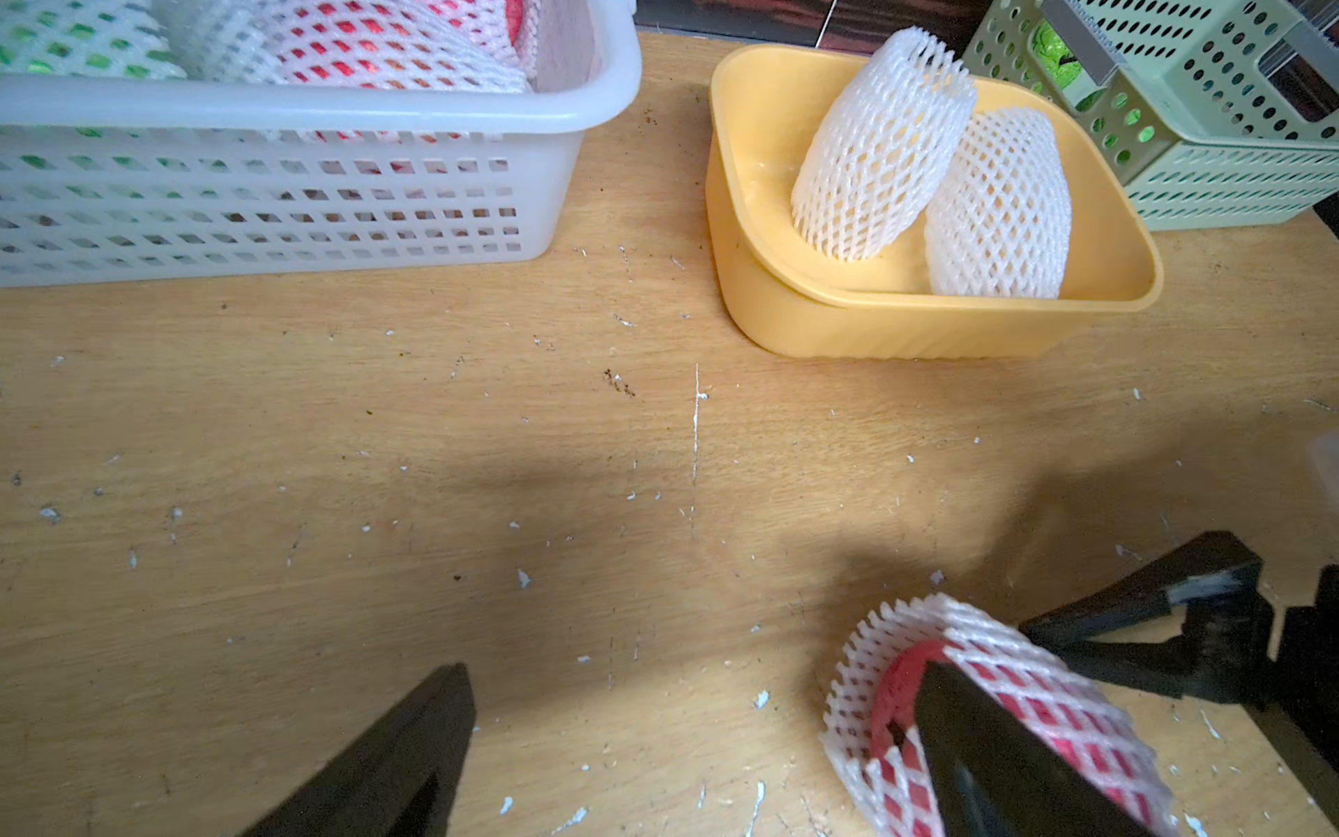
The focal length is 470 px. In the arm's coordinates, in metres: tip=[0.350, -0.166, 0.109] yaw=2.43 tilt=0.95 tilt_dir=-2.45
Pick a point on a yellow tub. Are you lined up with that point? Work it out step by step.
Yellow tub: at (816, 306)
Where the gripper would land if lowered vertically: (627, 682)
Offset right in the picture ≈ 0.067 m
Offset up in the picture ≈ 0.136 m
Picture right, in the arm's axes = (cos(yaw), sin(yaw)) = (cos(2.43), sin(2.43)) = (-0.757, 0.653)
Picture up, in the arm's axes = (-sin(yaw), cos(yaw)) = (-0.653, -0.757)
Move = offset right · picture right + offset up · picture up = 0.067 · (-0.757, 0.653) + 0.136 · (-0.653, -0.757) = (-0.140, -0.059) m
Target = tip + move = (0.350, -0.166) + (-0.140, -0.059) = (0.210, -0.225) m
Distance to move = √((-0.140)² + (-0.059)²) = 0.152 m
Lined up (within 0.02 m)? 0.152 ≥ 0.02, so no
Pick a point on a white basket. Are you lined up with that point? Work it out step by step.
White basket: at (155, 178)
Where the gripper would land if lowered vertically: (627, 682)
Offset right in the picture ≈ -0.165 m
Offset up in the picture ≈ 0.135 m
Picture right, in the arm's axes = (cos(yaw), sin(yaw)) = (cos(2.43), sin(2.43)) = (-0.757, 0.653)
Picture up, in the arm's axes = (-sin(yaw), cos(yaw)) = (-0.653, -0.757)
Move = offset right · picture right + offset up · picture up = -0.165 · (-0.757, 0.653) + 0.135 · (-0.653, -0.757) = (0.037, -0.210) m
Target = tip + move = (0.350, -0.166) + (0.037, -0.210) = (0.387, -0.376) m
Distance to move = √(0.037² + (-0.210)²) = 0.213 m
Lined up (within 0.02 m)? 0.213 ≥ 0.02, so no
